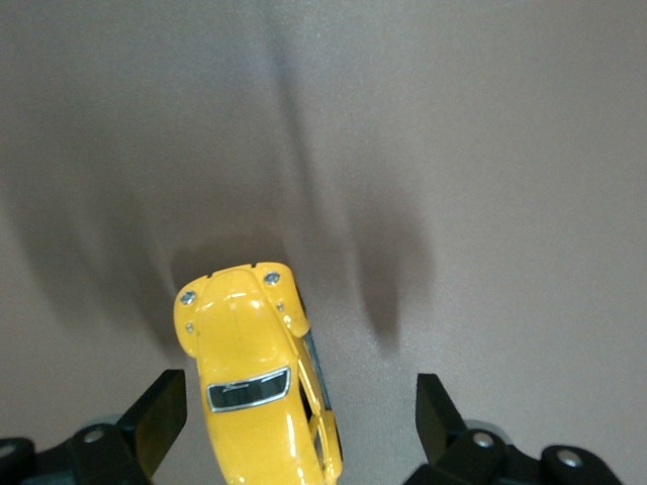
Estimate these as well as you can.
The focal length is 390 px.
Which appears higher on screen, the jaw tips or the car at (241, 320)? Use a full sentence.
The car at (241, 320) is higher in the photo.

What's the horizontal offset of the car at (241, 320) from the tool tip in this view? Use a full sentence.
The off-center distance of the car from the gripper centerline is 19 mm left.

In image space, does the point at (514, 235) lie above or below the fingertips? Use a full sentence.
The point at (514, 235) appears above the fingertips in the 2D image.

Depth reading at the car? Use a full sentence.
From where the picture was taken, the car is about 133 mm away.

